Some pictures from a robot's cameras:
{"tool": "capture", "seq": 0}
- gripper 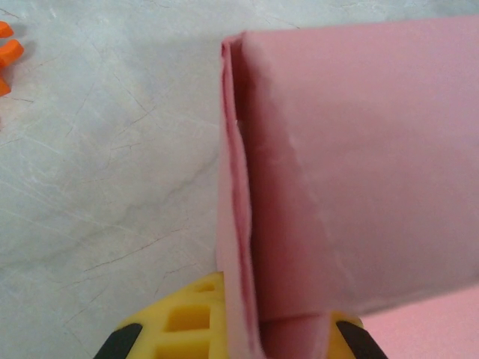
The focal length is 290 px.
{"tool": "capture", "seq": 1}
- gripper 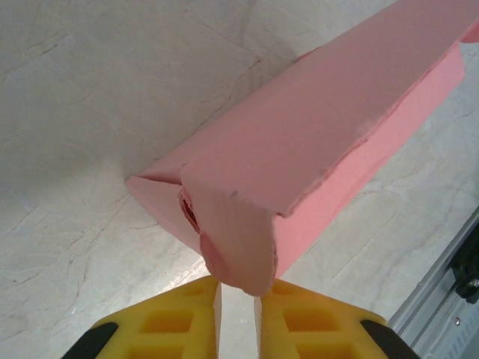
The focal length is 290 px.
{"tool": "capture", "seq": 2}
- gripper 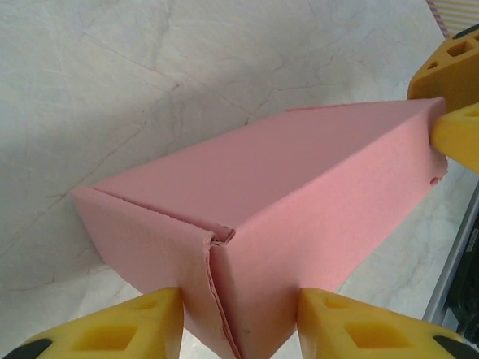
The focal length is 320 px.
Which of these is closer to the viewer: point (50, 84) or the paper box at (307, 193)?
the paper box at (307, 193)
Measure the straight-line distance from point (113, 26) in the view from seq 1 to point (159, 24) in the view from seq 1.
around 2.6 centimeters
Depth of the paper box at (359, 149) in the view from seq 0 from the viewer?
around 14.5 centimeters
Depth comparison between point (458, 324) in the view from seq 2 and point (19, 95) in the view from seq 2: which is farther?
point (458, 324) in the view from seq 2
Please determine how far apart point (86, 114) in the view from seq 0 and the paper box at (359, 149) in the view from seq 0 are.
around 13.2 centimeters
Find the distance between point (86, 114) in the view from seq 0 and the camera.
around 13.5 centimeters
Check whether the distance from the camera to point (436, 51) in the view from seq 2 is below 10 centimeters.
no
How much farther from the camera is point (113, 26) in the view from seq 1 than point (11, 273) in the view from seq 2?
2.7 centimeters
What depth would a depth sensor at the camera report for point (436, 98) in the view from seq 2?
around 15.1 centimeters
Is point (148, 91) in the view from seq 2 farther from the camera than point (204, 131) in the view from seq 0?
yes
